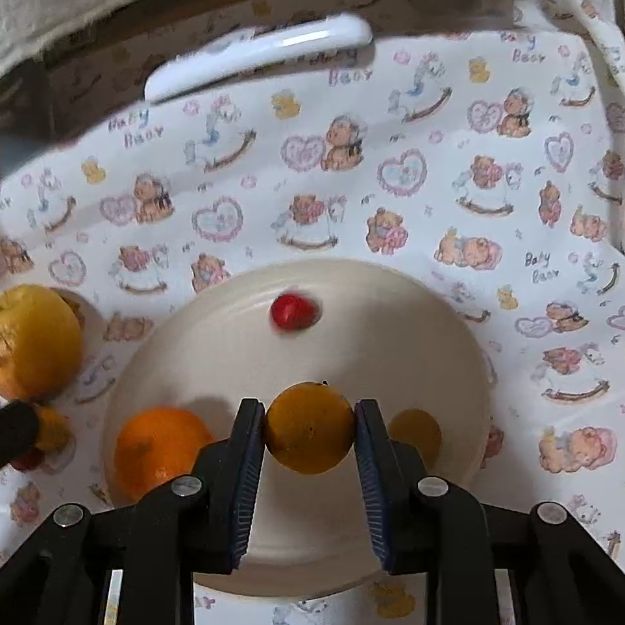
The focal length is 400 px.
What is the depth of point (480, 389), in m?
0.160
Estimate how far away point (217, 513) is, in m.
0.073
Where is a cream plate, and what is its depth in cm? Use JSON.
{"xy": [386, 342], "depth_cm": 21.4}
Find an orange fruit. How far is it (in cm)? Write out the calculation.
Pixel: (310, 424)
Opposite edges: (272, 403), (346, 452)
Span in the image = √((346 - 272)² + (452 - 403)²) = 89 px
Physical span ≈ 2.7 cm
Distance = focal length × physical span / span in the image = 400 × 2.7 / 89 = 12.1 cm
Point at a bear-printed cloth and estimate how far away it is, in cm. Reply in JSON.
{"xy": [476, 163], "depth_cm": 25.2}
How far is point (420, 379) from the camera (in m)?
0.191
